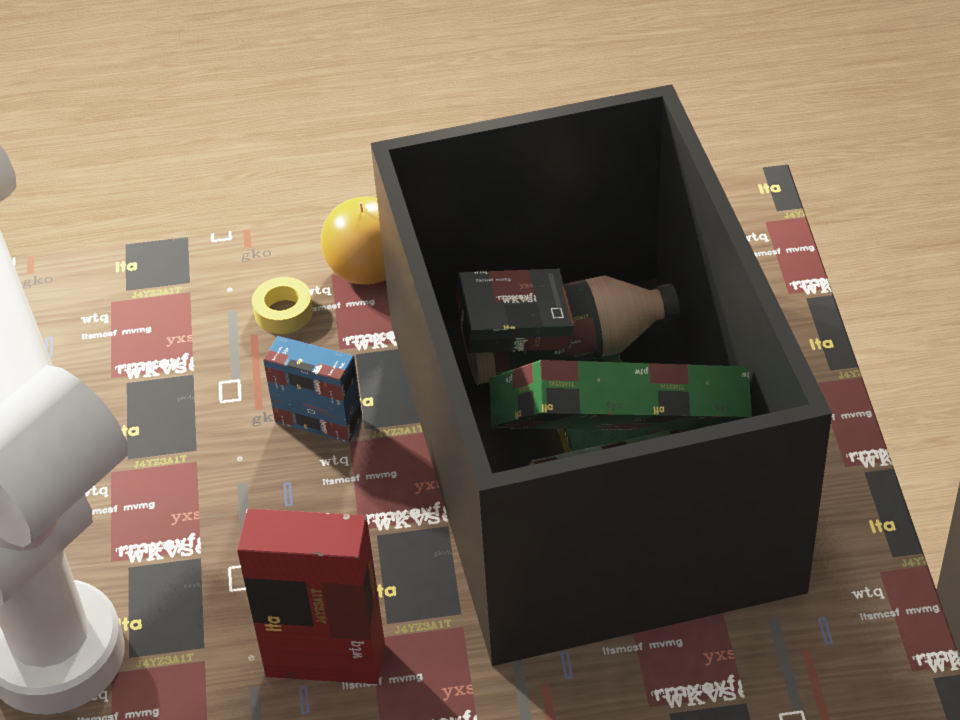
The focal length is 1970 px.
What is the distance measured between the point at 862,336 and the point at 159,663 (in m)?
1.631

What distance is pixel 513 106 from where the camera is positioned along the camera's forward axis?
3.326 m

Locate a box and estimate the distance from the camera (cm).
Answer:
[313, 595], 145.3 cm

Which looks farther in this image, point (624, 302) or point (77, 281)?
point (77, 281)

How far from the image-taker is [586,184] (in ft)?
5.597

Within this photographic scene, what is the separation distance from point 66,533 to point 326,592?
193 mm

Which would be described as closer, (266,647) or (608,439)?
(266,647)

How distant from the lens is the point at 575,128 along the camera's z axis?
1656 millimetres

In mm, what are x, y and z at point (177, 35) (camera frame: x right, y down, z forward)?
(-536, -574, 3496)

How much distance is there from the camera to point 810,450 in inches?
56.59

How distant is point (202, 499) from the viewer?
1.667 m

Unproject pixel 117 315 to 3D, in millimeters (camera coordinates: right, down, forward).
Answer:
(-333, -41, 1817)

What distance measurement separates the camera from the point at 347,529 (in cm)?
142.9

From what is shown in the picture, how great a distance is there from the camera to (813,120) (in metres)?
3.268

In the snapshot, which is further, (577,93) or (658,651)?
(577,93)

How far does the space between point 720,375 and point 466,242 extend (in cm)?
29.5

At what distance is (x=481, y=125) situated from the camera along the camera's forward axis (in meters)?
1.638

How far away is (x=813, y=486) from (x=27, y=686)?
61.5 cm
